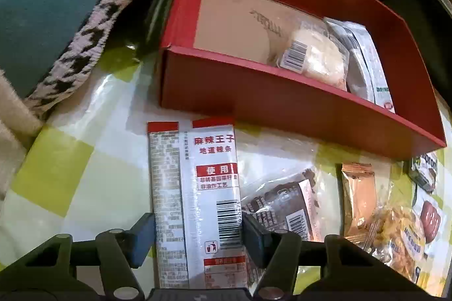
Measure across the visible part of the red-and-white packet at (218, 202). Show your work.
Real size ~ 3.5 cm
Edge pixels: (182, 206), (240, 201)
Size in the image = sqrt((240 - 182)**2 + (206 - 201)**2) = 58 px
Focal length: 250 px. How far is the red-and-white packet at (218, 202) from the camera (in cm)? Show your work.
Depth = focal length * real size / size in the image = 250 * 3.5 / 58 = 15.1 cm
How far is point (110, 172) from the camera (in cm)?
16.4
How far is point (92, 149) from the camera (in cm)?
16.4
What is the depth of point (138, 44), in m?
0.186
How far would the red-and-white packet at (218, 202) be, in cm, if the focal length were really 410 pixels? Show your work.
Depth = focal length * real size / size in the image = 410 * 3.5 / 58 = 24.7 cm
